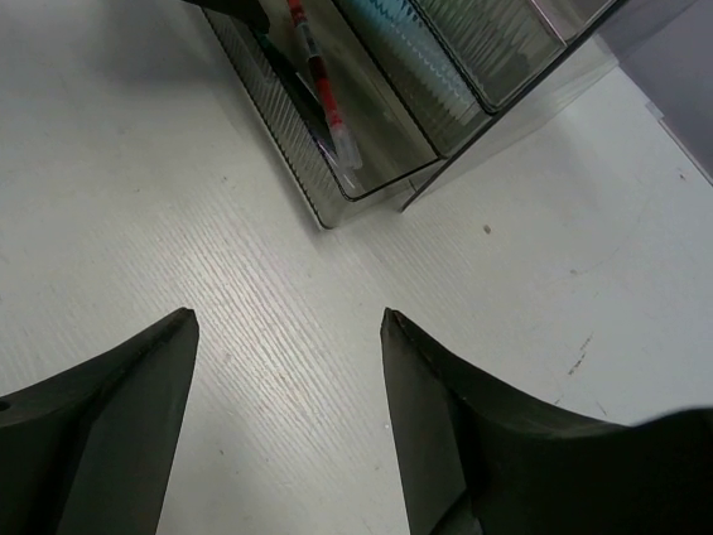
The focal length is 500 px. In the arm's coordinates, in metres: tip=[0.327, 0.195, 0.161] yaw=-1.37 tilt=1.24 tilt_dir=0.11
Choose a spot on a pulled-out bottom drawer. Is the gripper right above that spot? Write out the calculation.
Pulled-out bottom drawer: at (398, 146)
Going straight down, the gripper lands at: (237, 378)
Gap right in the picture ≈ 0.104 m
Gap up in the picture ≈ 0.164 m
Picture right, in the arm's axes = (cos(yaw), sin(yaw)) = (cos(-1.37), sin(-1.37)) = (0.199, -0.980)
Picture up, in the arm's axes = (-sin(yaw), cos(yaw)) = (0.980, 0.199)
Move = gap right × picture right + gap up × picture up = 0.104 × (0.199, -0.980) + 0.164 × (0.980, 0.199) = (0.181, -0.069) m
Target = tip + move = (0.327, 0.195) + (0.181, -0.069) = (0.508, 0.126) m
Distance to move = √(0.181² + (-0.069)²) = 0.194 m
Lined up (within 0.02 m)? 0.194 ≥ 0.02, so no
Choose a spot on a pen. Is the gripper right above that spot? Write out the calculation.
Pen: at (316, 77)
Going straight down, the gripper lands at: (237, 378)
Gap right in the picture ≈ 0.037 m
Gap up in the picture ≈ 0.193 m
Picture right, in the arm's axes = (cos(yaw), sin(yaw)) = (cos(-1.37), sin(-1.37)) = (0.199, -0.980)
Picture up, in the arm's axes = (-sin(yaw), cos(yaw)) = (0.980, 0.199)
Move = gap right × picture right + gap up × picture up = 0.037 × (0.199, -0.980) + 0.193 × (0.980, 0.199) = (0.197, 0.002) m
Target = tip + move = (0.327, 0.195) + (0.197, 0.002) = (0.524, 0.197) m
Distance to move = √(0.197² + 0.002²) = 0.197 m
Lined up (within 0.02 m)? 0.197 ≥ 0.02, so no
